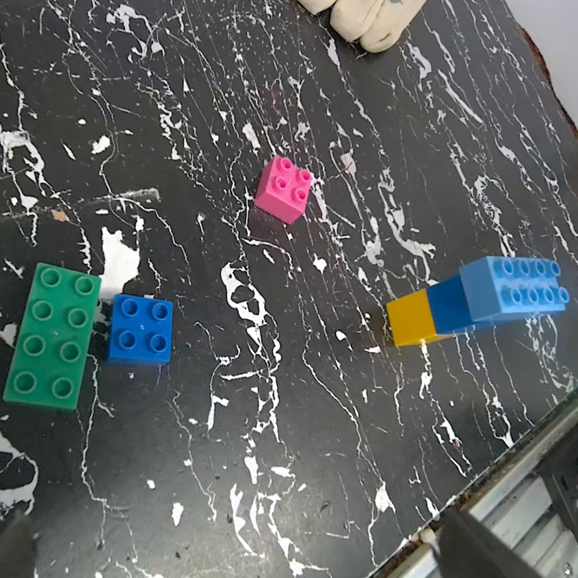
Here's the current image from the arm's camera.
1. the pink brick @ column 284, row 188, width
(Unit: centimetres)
Around 3.5 cm, I'd say.
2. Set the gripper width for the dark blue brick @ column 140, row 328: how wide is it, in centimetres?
The dark blue brick @ column 140, row 328: about 3.1 cm.
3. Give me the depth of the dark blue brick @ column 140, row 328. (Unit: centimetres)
21.8 cm.
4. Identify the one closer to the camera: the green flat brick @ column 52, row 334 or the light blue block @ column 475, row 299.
The green flat brick sits closer.
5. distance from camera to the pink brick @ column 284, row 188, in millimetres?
283 mm or so.
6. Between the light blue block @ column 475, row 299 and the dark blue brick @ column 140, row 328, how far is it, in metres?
Best guess: 0.191 m.
